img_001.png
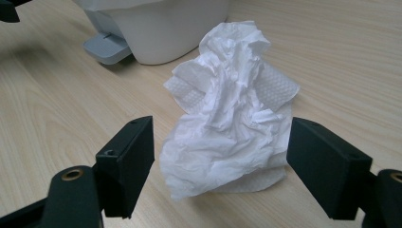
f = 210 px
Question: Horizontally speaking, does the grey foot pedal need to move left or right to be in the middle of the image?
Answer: right

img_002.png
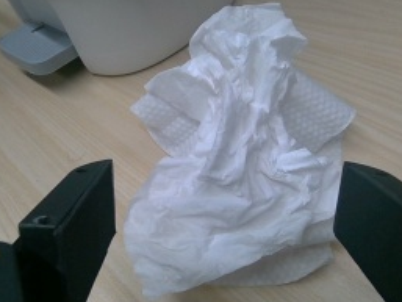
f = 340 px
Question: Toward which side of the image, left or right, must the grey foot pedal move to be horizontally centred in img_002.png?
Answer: right

